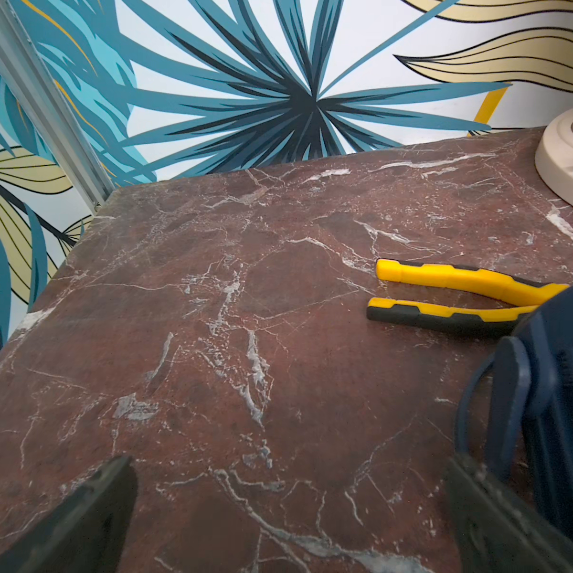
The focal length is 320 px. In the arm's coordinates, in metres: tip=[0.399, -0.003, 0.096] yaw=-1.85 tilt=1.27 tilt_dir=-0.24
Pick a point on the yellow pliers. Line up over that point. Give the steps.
Yellow pliers: pixel (526, 293)
Going straight down, the gripper lands at: (310, 533)
Error right in the picture ≈ 0.147 m
Error up in the picture ≈ 0.111 m
Picture right, in the arm's axes = (cos(yaw), sin(yaw)) = (cos(-1.85), sin(-1.85)) = (-0.276, -0.961)
Picture up, in the arm's axes = (-sin(yaw), cos(yaw)) = (0.961, -0.276)
Move = error right · picture right + error up · picture up = 0.147 · (-0.276, -0.961) + 0.111 · (0.961, -0.276) = (0.066, -0.172) m
New position = tip + move = (0.399, -0.003) + (0.066, -0.172) = (0.465, -0.175) m
Length of the move = √(0.066² + (-0.172)²) = 0.184 m
Lined up before the move (within 0.02 m)? 0.184 ≥ 0.02, so no
